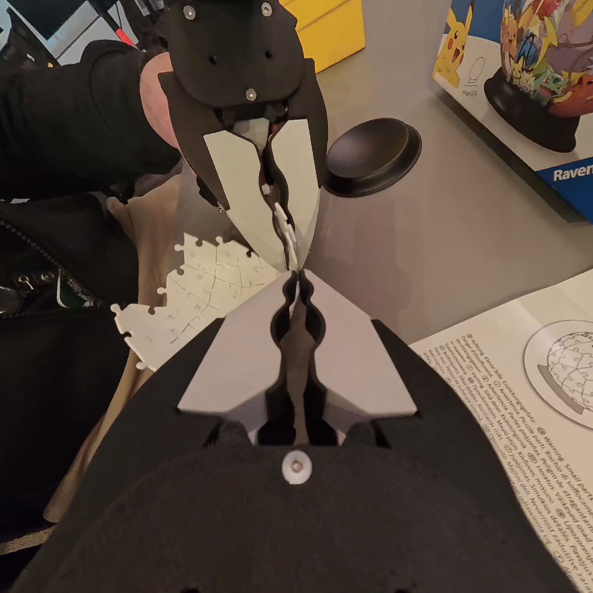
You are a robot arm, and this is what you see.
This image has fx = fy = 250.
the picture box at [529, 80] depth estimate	14cm.
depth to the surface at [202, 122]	14cm.
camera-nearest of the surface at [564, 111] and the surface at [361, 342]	The surface at [361, 342].
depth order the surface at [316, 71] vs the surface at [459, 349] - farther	The surface at [316, 71].
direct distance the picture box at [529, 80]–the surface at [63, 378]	41cm.
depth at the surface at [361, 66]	30cm.
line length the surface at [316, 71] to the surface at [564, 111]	32cm.
